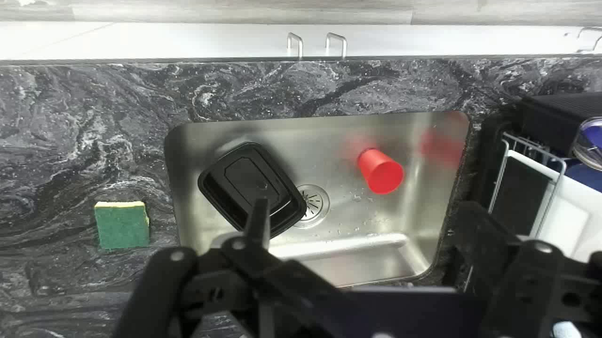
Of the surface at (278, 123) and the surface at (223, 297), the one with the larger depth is the surface at (278, 123).
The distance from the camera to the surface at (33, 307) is 0.602 m.
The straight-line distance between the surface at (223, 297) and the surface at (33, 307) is 0.685 m.
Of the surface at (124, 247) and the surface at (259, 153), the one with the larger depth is the surface at (259, 153).
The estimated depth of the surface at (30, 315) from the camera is 0.609 m.
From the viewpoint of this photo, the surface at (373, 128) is 0.722 m away.
